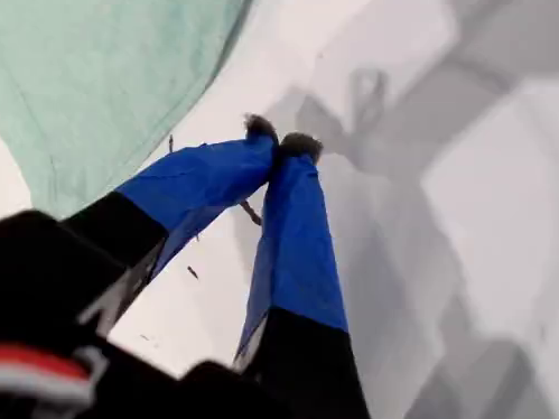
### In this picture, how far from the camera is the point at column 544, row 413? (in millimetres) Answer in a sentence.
Seen from the camera, the point at column 544, row 413 lies at a depth of 141 millimetres.

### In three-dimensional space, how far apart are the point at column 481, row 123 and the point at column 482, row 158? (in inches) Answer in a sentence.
Going straight from the point at column 481, row 123 to the point at column 482, row 158 covers 0.3 inches.

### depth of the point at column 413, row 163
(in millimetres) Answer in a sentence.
The point at column 413, row 163 is at a depth of 146 millimetres.

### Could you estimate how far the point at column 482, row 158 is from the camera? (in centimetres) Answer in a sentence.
Measured from the camera, the point at column 482, row 158 is 13.6 centimetres away.

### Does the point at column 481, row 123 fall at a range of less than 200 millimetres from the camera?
yes

